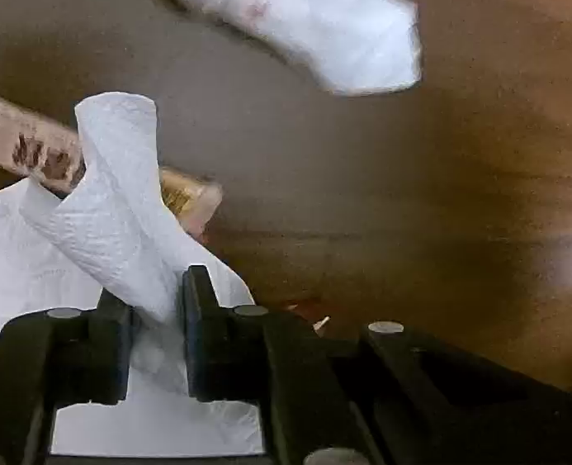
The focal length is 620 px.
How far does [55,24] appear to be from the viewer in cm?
23.3

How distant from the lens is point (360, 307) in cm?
34.0

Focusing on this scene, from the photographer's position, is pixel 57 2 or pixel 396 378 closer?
pixel 396 378

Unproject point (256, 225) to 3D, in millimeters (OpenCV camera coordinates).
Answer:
(-14, -4, 299)

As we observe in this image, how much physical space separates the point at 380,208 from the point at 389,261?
3.2cm

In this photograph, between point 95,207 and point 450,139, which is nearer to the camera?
point 95,207

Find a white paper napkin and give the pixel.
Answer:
(118, 197)

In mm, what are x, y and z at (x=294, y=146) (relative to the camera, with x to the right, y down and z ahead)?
(4, -41, 295)

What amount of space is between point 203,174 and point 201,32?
64 millimetres

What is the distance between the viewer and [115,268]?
0.124m

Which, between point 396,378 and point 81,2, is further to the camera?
point 81,2

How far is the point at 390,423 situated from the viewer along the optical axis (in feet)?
0.253

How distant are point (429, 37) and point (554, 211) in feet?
0.517

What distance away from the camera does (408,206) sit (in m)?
0.334

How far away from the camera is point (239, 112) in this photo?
0.279 m

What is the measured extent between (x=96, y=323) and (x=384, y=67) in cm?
23.4

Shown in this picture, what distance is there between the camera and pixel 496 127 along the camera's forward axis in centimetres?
34.7

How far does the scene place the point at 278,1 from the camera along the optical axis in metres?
0.240
